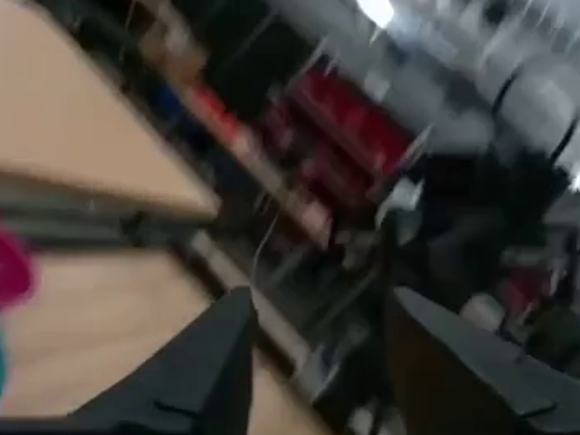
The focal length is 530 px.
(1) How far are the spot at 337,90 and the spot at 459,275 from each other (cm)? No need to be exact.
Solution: approx 383 centimetres
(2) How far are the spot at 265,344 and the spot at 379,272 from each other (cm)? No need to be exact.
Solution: approx 49 centimetres
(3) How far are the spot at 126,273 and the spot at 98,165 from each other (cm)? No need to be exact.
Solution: approx 21 centimetres
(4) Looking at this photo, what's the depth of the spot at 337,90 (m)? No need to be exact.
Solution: The spot at 337,90 sits about 4.06 metres away.
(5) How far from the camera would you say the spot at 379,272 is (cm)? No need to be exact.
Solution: Its depth is about 41 centimetres.
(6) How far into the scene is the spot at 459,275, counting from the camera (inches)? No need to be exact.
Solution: Approximately 15 inches.
